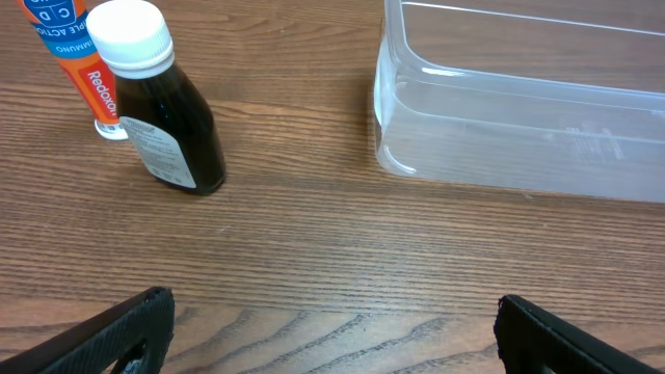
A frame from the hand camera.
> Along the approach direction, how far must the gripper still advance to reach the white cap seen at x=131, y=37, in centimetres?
About 7.9 centimetres.
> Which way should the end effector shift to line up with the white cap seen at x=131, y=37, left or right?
From what I can see, left.
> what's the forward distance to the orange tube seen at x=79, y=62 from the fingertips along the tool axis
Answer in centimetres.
The orange tube seen at x=79, y=62 is 13.3 centimetres ahead.
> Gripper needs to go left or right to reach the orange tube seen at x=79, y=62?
Left.
